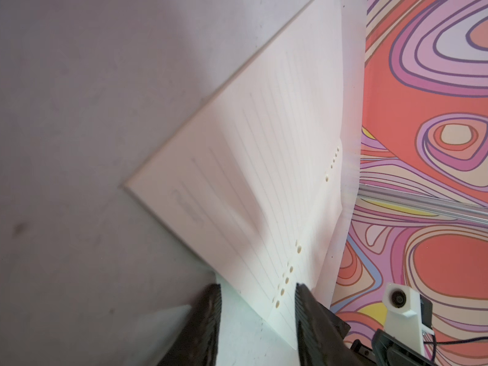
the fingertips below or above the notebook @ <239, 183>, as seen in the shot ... below
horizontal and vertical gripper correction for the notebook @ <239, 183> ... left 0.008 metres and up 0.044 metres
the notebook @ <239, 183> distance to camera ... 0.095 metres
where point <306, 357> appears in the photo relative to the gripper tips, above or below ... below
